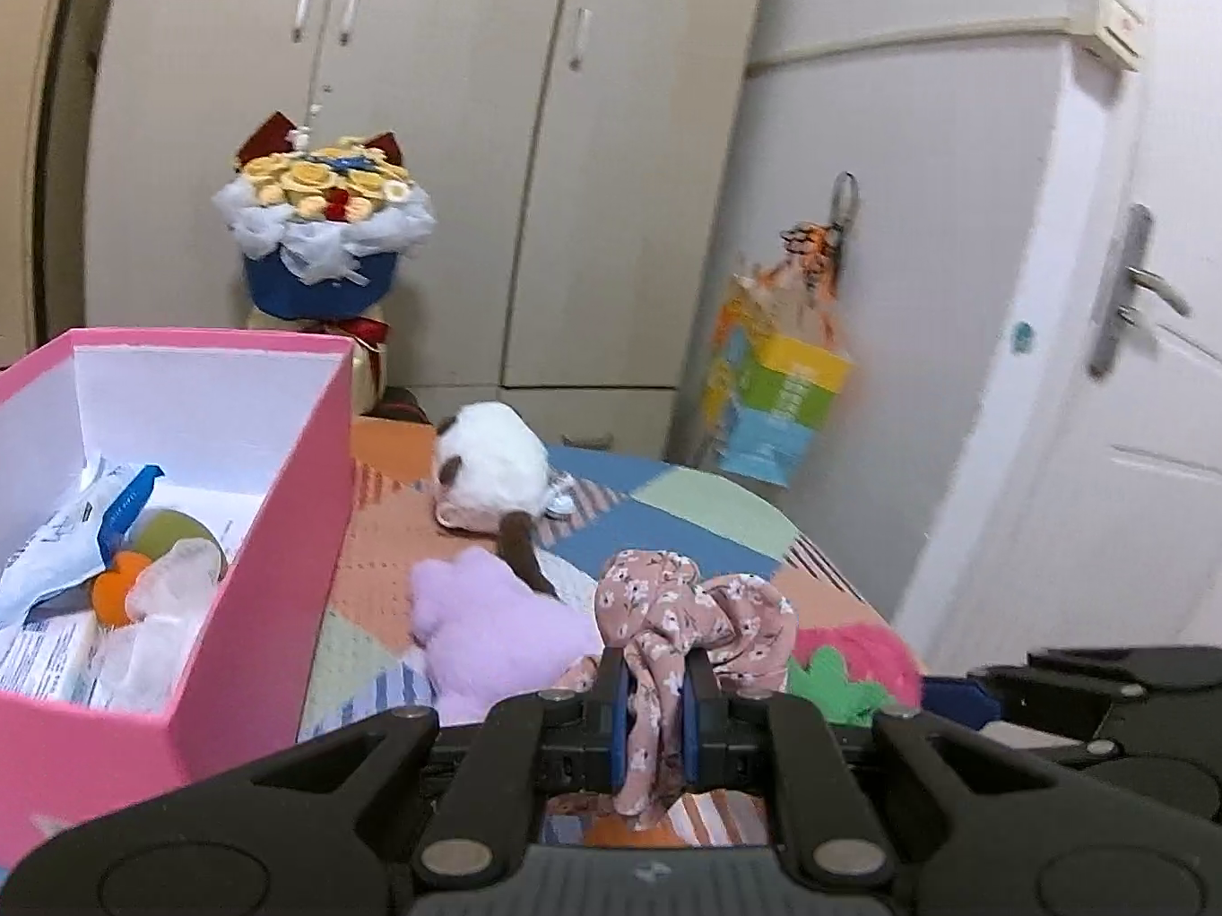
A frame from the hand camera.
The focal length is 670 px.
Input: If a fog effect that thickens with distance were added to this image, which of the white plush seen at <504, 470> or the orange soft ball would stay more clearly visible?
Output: The orange soft ball
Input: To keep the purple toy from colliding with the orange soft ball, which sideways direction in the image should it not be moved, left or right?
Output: Left
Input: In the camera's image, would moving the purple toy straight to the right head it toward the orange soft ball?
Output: No
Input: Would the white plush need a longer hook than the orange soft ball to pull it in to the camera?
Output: Yes
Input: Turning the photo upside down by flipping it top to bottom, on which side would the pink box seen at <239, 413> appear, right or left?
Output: Left
